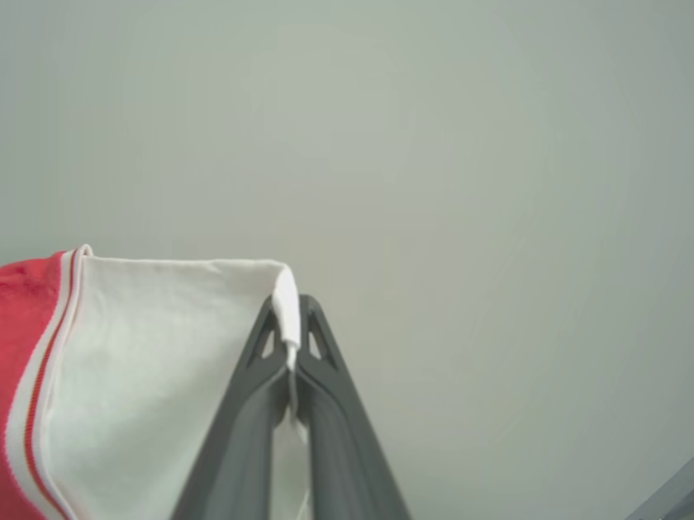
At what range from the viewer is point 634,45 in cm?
41.3

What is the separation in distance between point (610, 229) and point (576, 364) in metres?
0.16

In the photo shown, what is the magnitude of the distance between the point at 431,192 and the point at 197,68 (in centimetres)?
33.7

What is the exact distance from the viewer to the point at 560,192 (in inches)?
18.10

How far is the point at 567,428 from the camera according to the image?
0.53 m

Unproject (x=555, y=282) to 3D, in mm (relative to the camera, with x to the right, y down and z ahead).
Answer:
(224, 25, 485)

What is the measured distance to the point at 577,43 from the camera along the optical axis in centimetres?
42.2

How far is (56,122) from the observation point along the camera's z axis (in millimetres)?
586

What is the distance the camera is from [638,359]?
1.599ft

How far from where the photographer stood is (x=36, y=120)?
1.950 feet

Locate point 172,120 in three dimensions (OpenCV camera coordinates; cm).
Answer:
(-24.3, -19.6, 53.7)

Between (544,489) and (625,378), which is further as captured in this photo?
(544,489)

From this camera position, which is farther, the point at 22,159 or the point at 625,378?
the point at 22,159

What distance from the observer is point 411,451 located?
591 mm

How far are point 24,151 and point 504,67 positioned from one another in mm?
737

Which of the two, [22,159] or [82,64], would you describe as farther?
[22,159]

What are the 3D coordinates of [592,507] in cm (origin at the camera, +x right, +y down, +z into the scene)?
(30.7, 31.3, 55.1)

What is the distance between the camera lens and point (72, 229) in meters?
0.64

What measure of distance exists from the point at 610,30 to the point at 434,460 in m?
0.54

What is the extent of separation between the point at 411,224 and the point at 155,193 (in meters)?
0.37

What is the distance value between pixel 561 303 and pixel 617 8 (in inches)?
11.42
